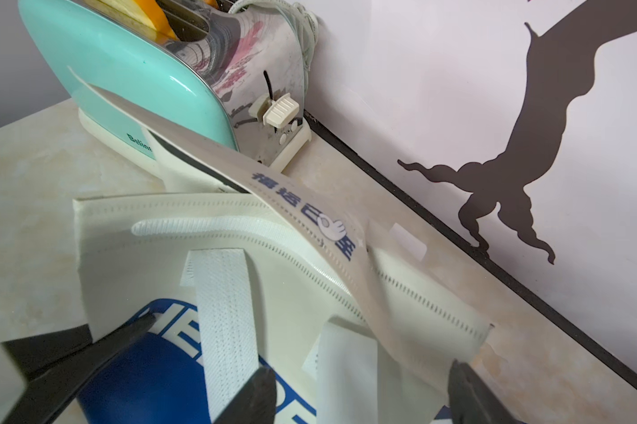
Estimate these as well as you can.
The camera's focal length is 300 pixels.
(1) What is the toaster @ (221,80)'s position relative to the fingertips, in the tool frame? A rough figure will do. Don't use digits.
Solution: Left by thirteen centimetres / up by seven centimetres / forward by twenty-four centimetres
